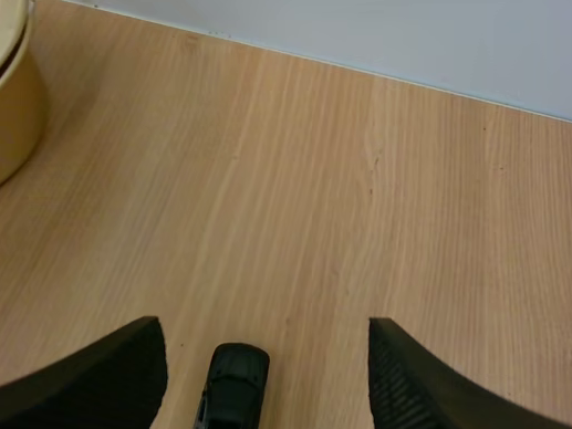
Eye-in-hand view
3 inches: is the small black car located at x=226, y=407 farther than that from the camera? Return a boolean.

true

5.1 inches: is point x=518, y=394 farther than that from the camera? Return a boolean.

true

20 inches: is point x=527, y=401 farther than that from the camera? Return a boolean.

false

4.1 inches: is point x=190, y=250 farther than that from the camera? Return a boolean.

true

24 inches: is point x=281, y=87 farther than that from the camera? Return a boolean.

false

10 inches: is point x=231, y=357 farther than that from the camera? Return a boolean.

false

